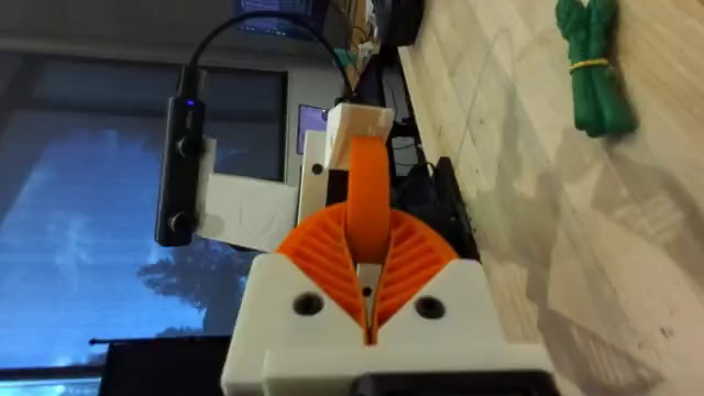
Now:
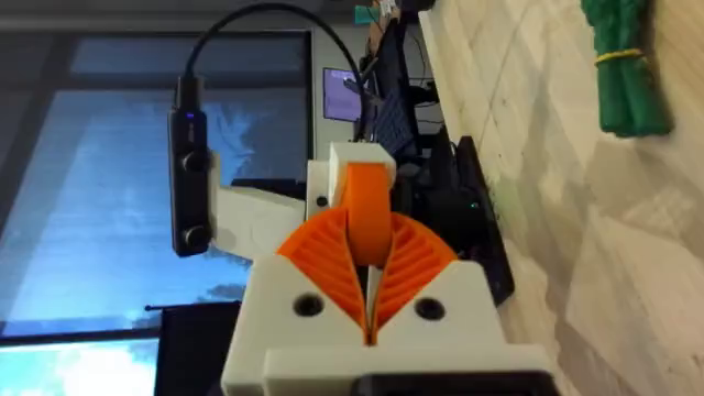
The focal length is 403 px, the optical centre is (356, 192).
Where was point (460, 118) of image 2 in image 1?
[438, 141]
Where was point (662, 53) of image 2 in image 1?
[626, 63]
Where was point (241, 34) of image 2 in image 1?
[217, 69]
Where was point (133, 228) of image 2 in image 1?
[85, 257]
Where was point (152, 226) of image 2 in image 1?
[106, 255]
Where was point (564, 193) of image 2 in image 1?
[540, 196]
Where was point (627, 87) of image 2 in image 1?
[598, 90]
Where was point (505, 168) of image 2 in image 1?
[482, 182]
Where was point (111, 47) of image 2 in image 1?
[81, 72]
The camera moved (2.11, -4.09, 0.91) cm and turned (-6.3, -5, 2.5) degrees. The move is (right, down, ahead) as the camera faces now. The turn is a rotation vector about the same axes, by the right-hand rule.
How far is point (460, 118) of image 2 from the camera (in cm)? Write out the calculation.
In image 1: (438, 141)
Lens distortion: small
Without the rotation = (438, 141) rotated by (6.3, 5, -2.5) degrees = (474, 89)
Disparity in y = 89 − 118 = -29 px
Pixels from centre = 89 − 192 = -103 px
Depth = (focal length × move down − pixels from centre × move ahead) / disparity = (403 × (-4.09) − (-103) × 0.91) / (-29) = (-1648.27 − (-93.73)) / (-29) = -1554.54 / (-29) = 53.6 cm
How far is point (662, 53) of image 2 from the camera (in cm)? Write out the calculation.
In image 1: (626, 63)
Lens distortion: small
Without the rotation = (626, 63) rotated by (6.3, 5, -2.5) degrees = (687, -13)
Disparity in y = -13 − 53 = -66 px
Pixels from centre = -13 − 192 = -205 px
Depth = (focal length × move down − pixels from centre × move ahead) / disparity = (403 × (-4.09) − (-205) × 0.91) / (-66) = (-1648.27 − (-186.55)) / (-66) = -1461.72 / (-66) = 22.1 cm
